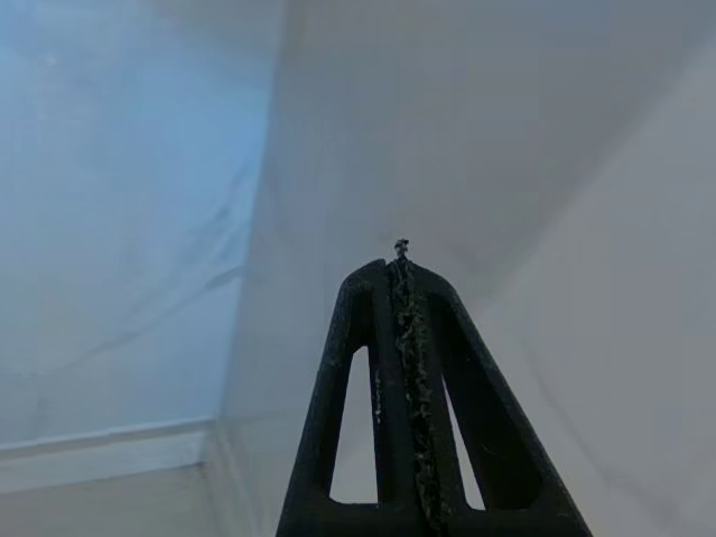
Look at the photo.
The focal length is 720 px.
Say the depth of pixel (24, 227). (in inches) Tell me briefly.
17.0 in, roughly.

Give me the range from the camera to pixel (242, 116). (in inches) Tell me briefly.
Roughly 17.6 in.

What's the depth to pixel (171, 187) (inches)? Tell me briefly.
17.9 in, roughly.

Verify: pixel (36, 125) has smaller depth from the camera than pixel (170, 505). Answer yes or no.
yes

Distance of pixel (271, 197) from the lens (inches)? Answer in a sentence.
I'd estimate 17.6 in.

Estimate the camera's range to pixel (211, 163). (in inches) Tell me briefly.
Close to 17.9 in.

What's the spatial distance between pixel (211, 163) and pixel (170, 505) (inches)? Answer in a sentence.
My estimate is 10.9 in.

